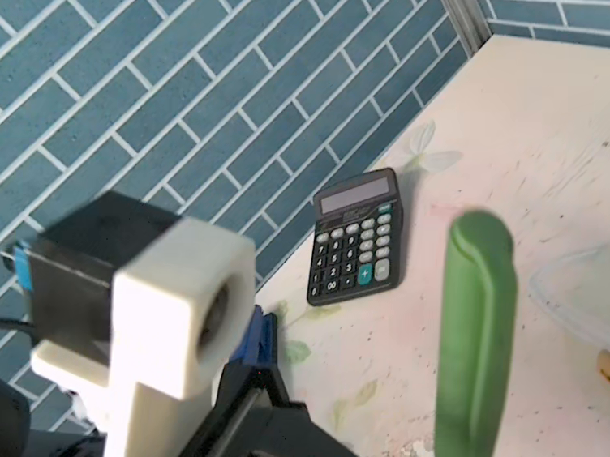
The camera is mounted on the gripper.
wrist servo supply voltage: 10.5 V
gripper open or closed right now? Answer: Can't say for sure, since the jaws aren't both clearly visible in this view.
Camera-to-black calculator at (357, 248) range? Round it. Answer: 62 centimetres
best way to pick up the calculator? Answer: Grip it gently by its side edges and keep pressure off the screen and keys.
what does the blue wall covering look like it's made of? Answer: Probably glazed ceramic tile
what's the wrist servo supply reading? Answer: The wrist servo supply is at 10.5 V.
